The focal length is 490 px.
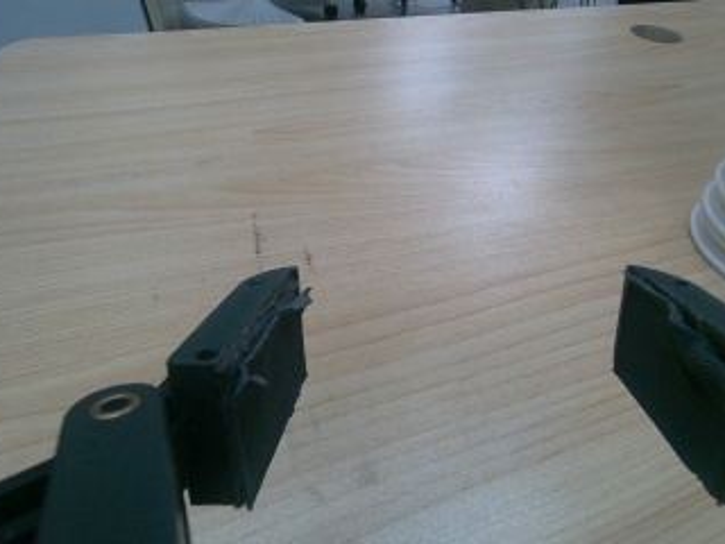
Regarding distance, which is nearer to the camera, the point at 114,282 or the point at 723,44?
the point at 114,282

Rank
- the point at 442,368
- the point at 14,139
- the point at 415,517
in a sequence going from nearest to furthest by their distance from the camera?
the point at 415,517
the point at 442,368
the point at 14,139

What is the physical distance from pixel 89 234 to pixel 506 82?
290 millimetres

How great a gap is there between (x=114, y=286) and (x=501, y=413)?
0.531 feet

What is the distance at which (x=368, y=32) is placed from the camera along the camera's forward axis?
425 mm

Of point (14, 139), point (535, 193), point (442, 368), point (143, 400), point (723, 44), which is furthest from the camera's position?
point (723, 44)

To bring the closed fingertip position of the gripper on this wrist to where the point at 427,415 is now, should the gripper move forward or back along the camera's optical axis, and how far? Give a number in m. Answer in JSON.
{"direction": "forward", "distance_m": 0.053}

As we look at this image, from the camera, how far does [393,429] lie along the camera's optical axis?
6.39 inches

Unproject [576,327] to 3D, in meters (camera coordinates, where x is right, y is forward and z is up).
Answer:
(0.087, 0.192, -0.023)

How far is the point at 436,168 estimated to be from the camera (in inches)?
10.84

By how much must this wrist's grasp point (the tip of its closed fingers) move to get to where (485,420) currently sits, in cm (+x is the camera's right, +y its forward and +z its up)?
(2.1, 5.2, -4.3)

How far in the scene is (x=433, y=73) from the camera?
367mm

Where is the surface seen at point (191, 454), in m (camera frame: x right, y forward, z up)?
(-0.024, 0.072, -0.026)

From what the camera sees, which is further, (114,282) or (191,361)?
(114,282)

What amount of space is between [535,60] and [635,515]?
356 millimetres

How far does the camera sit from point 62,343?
7.53 inches

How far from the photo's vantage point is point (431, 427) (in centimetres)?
16.3

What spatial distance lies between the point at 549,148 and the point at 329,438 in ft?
0.732

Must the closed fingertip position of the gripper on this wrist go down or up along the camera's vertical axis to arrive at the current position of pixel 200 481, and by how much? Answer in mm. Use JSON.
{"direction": "down", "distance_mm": 23}

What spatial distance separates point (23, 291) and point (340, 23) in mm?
343

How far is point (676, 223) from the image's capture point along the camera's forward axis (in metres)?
0.239

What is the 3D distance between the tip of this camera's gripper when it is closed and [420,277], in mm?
102

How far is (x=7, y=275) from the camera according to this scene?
21.8 cm

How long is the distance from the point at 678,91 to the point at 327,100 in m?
0.266

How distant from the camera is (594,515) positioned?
140mm

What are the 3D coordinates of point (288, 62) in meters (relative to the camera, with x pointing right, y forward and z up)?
(-0.055, 0.378, 0.159)

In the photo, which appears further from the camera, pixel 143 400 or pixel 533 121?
pixel 533 121
